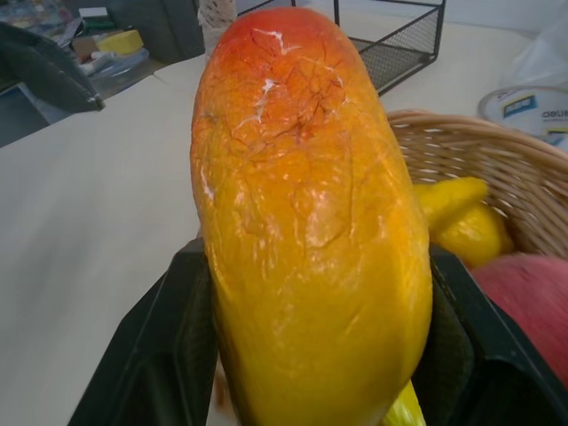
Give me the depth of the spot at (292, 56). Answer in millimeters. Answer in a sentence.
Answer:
In this image, the depth of the spot at (292, 56) is roughly 76 millimeters.
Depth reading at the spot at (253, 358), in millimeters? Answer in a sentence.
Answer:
Along the camera's viewing axis, the spot at (253, 358) is 62 millimeters out.
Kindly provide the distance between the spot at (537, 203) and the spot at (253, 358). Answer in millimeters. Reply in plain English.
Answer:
Straight-line distance, the spot at (537, 203) to the spot at (253, 358): 203 millimeters.
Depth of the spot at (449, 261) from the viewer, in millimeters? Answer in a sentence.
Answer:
By my estimate, the spot at (449, 261) is 74 millimeters from the camera.
